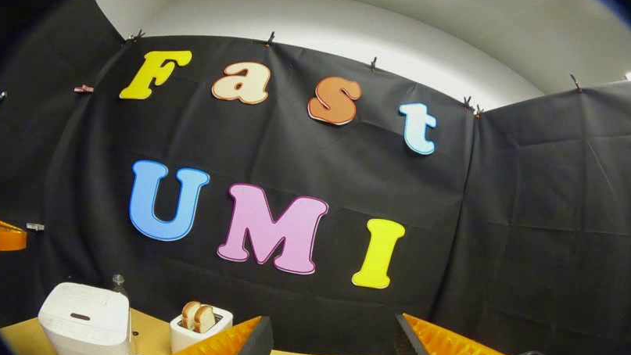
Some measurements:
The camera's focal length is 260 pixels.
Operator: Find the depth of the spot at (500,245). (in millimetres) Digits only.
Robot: 724
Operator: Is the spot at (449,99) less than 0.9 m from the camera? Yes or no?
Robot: no
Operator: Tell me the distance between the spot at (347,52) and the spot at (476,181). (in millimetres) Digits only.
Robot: 1003
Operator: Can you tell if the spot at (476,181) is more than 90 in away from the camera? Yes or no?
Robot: no
